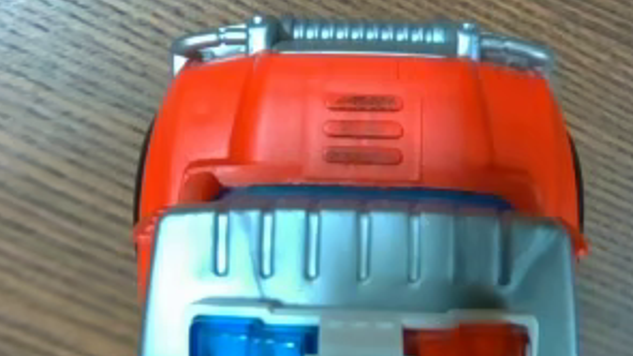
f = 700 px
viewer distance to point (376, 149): 7.8 cm
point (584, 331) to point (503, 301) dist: 8.1 cm
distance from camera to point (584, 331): 13.9 cm
